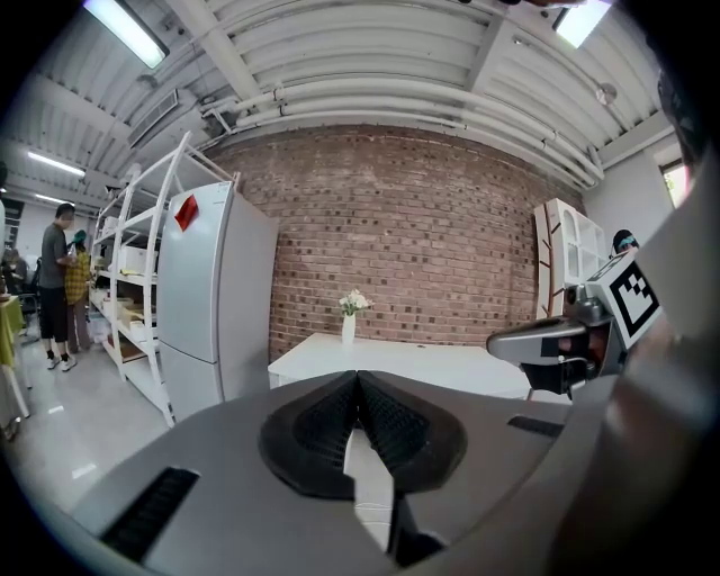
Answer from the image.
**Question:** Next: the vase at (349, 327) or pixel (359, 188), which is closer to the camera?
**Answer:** It's the vase at (349, 327).

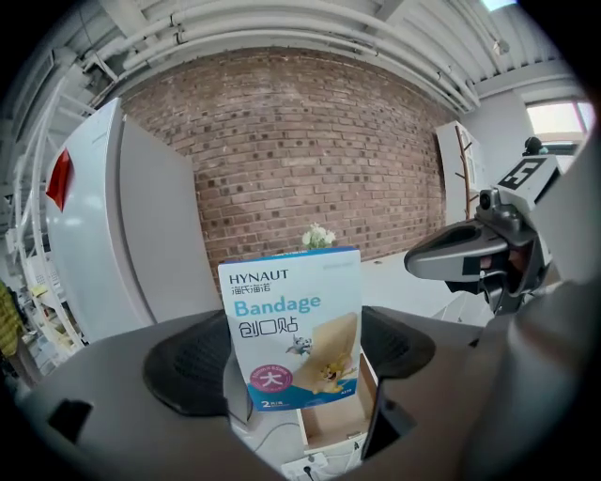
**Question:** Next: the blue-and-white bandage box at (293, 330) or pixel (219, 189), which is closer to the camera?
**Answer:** It's the blue-and-white bandage box at (293, 330).

